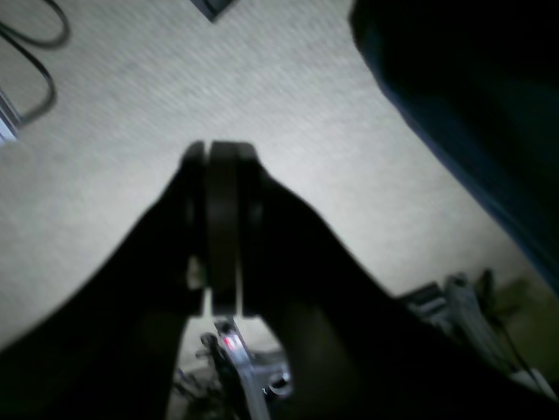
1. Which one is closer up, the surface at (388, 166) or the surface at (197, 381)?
The surface at (388, 166).
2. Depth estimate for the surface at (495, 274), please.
60.2in.
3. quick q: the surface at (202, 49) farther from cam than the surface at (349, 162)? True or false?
False.
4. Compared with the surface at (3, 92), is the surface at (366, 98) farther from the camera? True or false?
True.
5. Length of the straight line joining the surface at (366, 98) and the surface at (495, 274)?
39.7in.
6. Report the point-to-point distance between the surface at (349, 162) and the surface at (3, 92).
27.9in.
